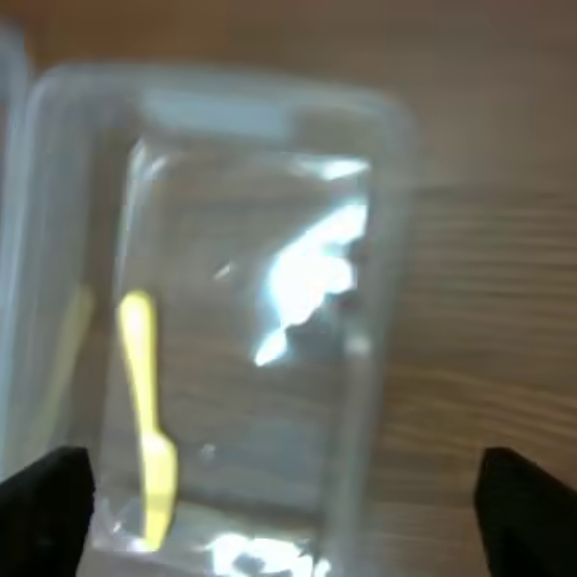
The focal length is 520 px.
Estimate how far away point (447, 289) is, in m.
0.329
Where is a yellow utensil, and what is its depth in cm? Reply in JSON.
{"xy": [137, 311], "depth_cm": 35.1}
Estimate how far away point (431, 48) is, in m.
0.325
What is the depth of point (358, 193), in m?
0.334
